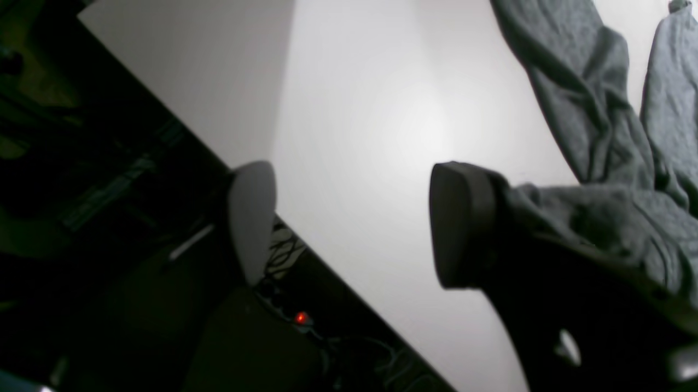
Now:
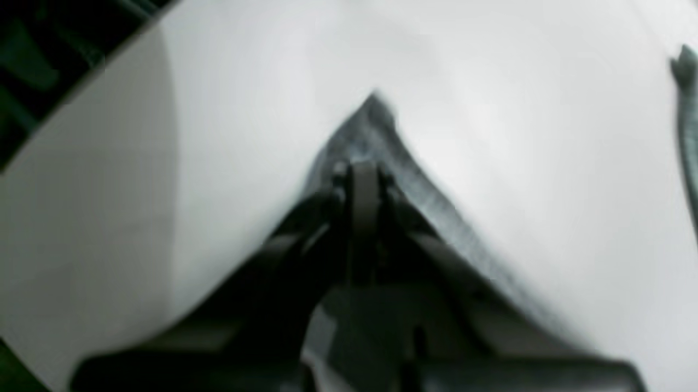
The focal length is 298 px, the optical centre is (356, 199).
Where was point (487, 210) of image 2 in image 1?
[513, 81]
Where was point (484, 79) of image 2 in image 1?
out of view
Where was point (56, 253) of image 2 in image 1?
[188, 29]
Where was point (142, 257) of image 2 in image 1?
[254, 48]
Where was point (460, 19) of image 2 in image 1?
out of view
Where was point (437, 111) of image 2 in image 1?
out of view
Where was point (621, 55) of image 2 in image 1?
out of view
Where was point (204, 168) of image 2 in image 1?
out of view
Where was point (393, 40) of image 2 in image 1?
out of view
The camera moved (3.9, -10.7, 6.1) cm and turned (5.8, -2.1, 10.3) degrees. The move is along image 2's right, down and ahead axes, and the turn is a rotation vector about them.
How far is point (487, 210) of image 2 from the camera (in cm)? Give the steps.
Same point in image 1: (513, 81)
Lens distortion: small
Without the rotation = (513, 81) rotated by (-5.8, 2.1, -10.3) degrees = (500, 87)
Shift in y = 87 - 210 = -123 px
Pixels from centre = 87 - 199 = -112 px
Depth = (focal length · move down - pixels from centre · move ahead) / shift = (298 · (-10.7) - (-112) · 6.1) / (-123) = (-3188.6 - (-683.2)) / (-123) = -2505.4 / (-123) = 20.4 cm
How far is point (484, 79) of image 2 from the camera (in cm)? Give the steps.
Same point in image 1: out of view, so can't triangulate
Depth ≈ 22.8 cm
